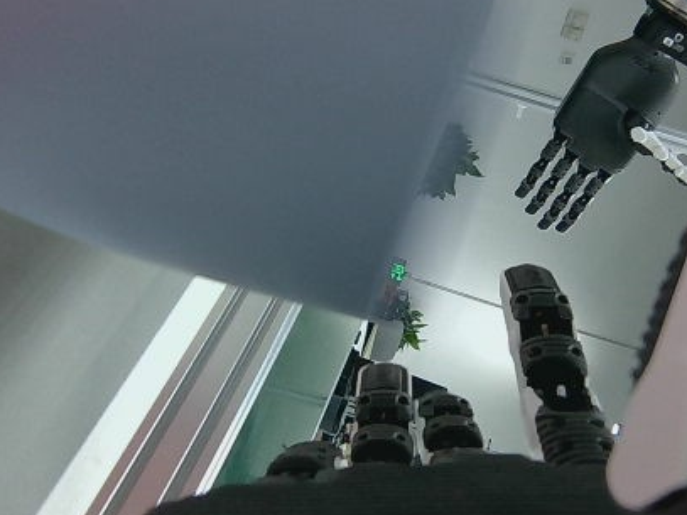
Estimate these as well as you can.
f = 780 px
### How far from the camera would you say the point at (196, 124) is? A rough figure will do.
Around 18 cm.

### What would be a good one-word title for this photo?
Robotics

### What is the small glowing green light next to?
It is next to a green leafy plant.

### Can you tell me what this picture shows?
It is a tilted indoor view past black robotic fingers, with another dark robotic hand at the upper right, green plants in the background and a large blurry grey-blue surface close to the camera.

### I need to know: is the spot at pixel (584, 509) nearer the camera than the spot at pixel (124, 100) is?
Yes.

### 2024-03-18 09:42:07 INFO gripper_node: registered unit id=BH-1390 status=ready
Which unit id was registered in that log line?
BH-1390

